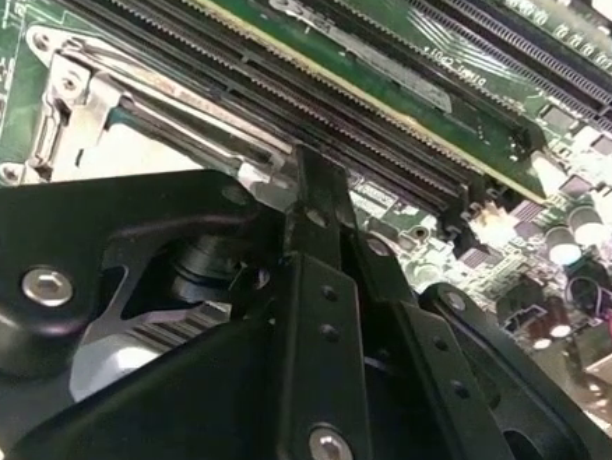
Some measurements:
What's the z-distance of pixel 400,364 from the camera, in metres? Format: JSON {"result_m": 0.095}
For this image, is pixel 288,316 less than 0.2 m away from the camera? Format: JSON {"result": true}
